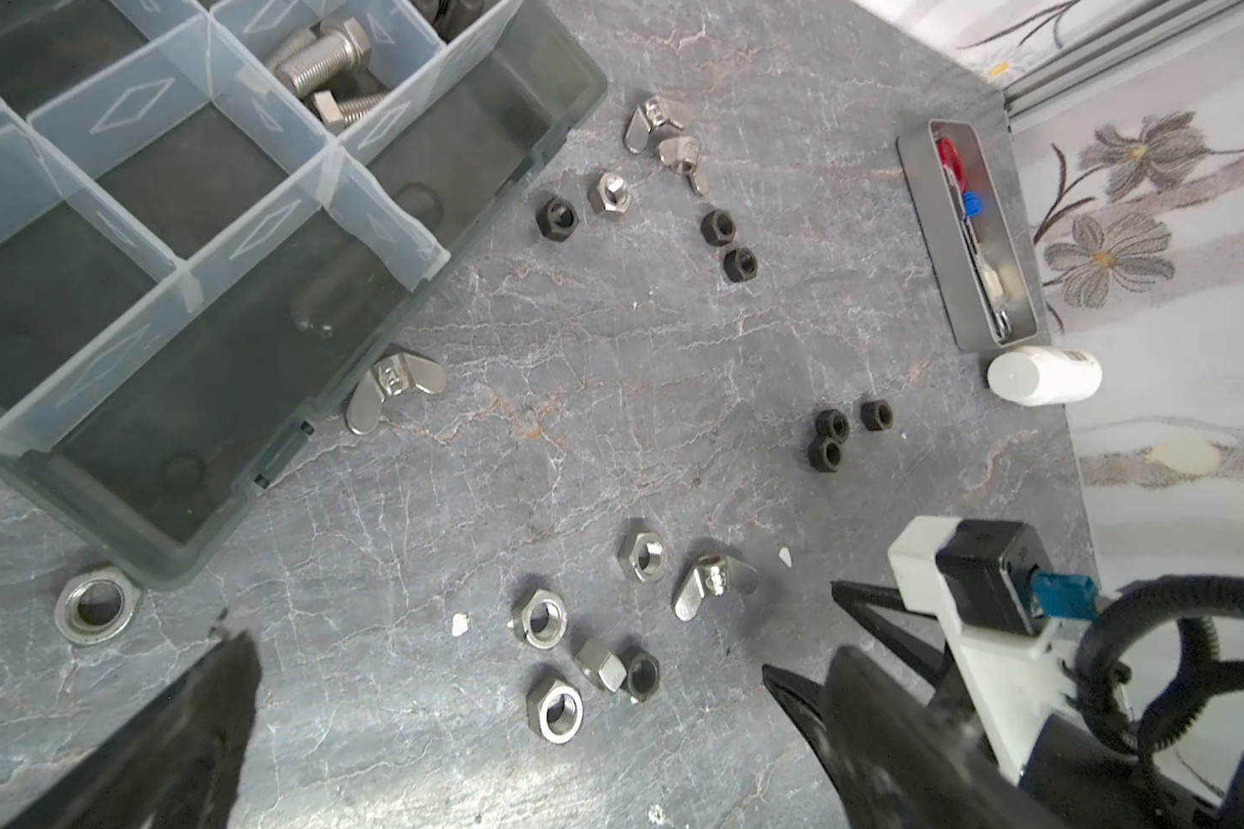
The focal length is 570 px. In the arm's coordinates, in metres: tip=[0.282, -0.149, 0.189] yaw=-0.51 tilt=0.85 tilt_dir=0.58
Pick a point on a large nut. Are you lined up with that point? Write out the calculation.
Large nut: at (602, 666)
Going straight down, the gripper lands at: (340, 571)
Gap right in the picture ≈ 0.117 m
Gap up in the picture ≈ -0.042 m
Picture right, in the arm's axes = (cos(yaw), sin(yaw)) = (cos(-0.51), sin(-0.51)) = (0.873, -0.488)
Picture up, in the arm's axes = (-sin(yaw), cos(yaw)) = (0.488, 0.873)
Move = gap right × picture right + gap up × picture up = 0.117 × (0.873, -0.488) + (-0.042) × (0.488, 0.873) = (0.082, -0.094) m
New position = tip + move = (0.282, -0.149) + (0.082, -0.094) = (0.364, -0.243) m
Length of the move = √(0.082² + (-0.094)²) = 0.125 m
Lined up (within 0.02 m)? 0.125 ≥ 0.02, so no
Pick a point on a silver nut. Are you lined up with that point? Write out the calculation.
Silver nut: at (540, 613)
Going straight down, the gripper lands at: (340, 571)
Gap right in the picture ≈ 0.096 m
Gap up in the picture ≈ -0.023 m
Picture right, in the arm's axes = (cos(yaw), sin(yaw)) = (cos(-0.51), sin(-0.51)) = (0.873, -0.488)
Picture up, in the arm's axes = (-sin(yaw), cos(yaw)) = (0.488, 0.873)
Move = gap right × picture right + gap up × picture up = 0.096 × (0.873, -0.488) + (-0.023) × (0.488, 0.873) = (0.073, -0.067) m
New position = tip + move = (0.282, -0.149) + (0.073, -0.067) = (0.355, -0.216) m
Length of the move = √(0.073² + (-0.067)²) = 0.099 m
Lined up (within 0.02 m)? 0.099 ≥ 0.02, so no
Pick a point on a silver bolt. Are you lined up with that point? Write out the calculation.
Silver bolt: at (342, 51)
Going straight down, the gripper lands at: (340, 571)
Gap right in the picture ≈ -0.022 m
Gap up in the picture ≈ 0.223 m
Picture right, in the arm's axes = (cos(yaw), sin(yaw)) = (cos(-0.51), sin(-0.51)) = (0.873, -0.488)
Picture up, in the arm's axes = (-sin(yaw), cos(yaw)) = (0.488, 0.873)
Move = gap right × picture right + gap up × picture up = -0.022 × (0.873, -0.488) + 0.223 × (0.488, 0.873) = (0.090, 0.205) m
New position = tip + move = (0.282, -0.149) + (0.090, 0.205) = (0.372, 0.056) m
Length of the move = √(0.090² + 0.205²) = 0.224 m
Lined up (within 0.02 m)? 0.224 ≥ 0.02, so no
